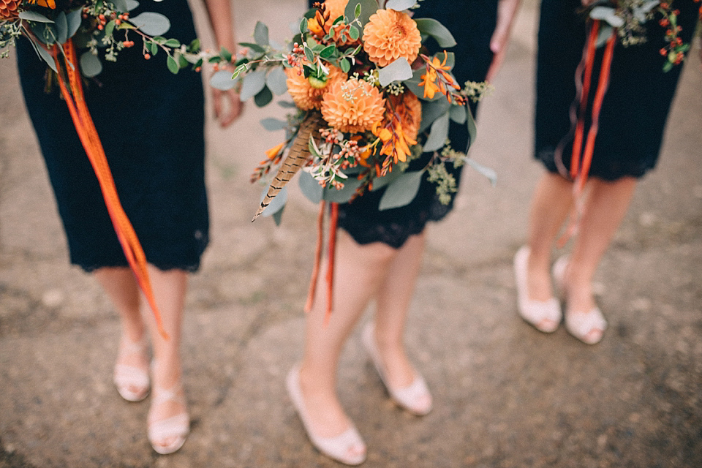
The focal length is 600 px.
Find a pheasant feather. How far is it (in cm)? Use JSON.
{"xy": [292, 158], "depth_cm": 91.7}
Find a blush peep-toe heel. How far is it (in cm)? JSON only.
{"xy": [404, 394], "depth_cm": 149.0}
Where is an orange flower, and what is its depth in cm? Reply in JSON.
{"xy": [352, 105], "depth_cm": 86.3}
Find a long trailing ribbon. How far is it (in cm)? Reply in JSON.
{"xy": [103, 171], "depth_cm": 109.9}
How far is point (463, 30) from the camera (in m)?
1.047
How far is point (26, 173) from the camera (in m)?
2.110
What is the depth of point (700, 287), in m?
1.824
